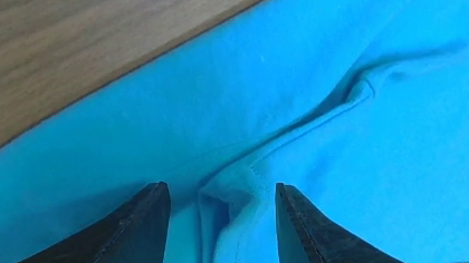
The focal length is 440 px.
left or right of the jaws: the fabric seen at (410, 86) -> From what I can see, right.
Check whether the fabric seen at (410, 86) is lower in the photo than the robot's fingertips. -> No.
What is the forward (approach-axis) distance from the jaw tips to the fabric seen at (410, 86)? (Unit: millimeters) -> Roughly 72 millimeters.
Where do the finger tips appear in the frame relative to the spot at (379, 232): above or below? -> In the frame, the finger tips are above the spot at (379, 232).
